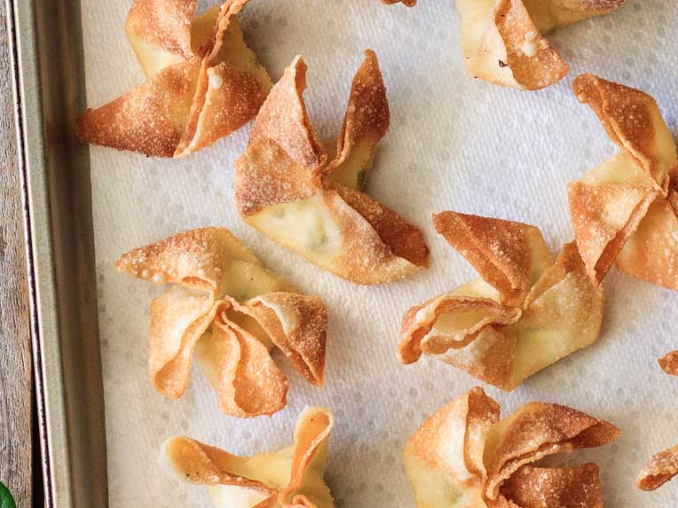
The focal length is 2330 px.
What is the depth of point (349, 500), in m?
0.746
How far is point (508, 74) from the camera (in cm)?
74.9
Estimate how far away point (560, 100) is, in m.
0.765
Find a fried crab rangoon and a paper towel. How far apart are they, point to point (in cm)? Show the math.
Fried crab rangoon: pixel (326, 182), depth ~ 74.4 cm
Paper towel: pixel (479, 117), depth ~ 76.2 cm
Difference across the image ~ 5.3 cm
Depth difference = 76.2 - 74.4 = 1.8 cm
Total distance = sqrt(difference across the image**2 + depth difference**2) = sqrt(5.3**2 + 1.8**2) = 5.6 cm
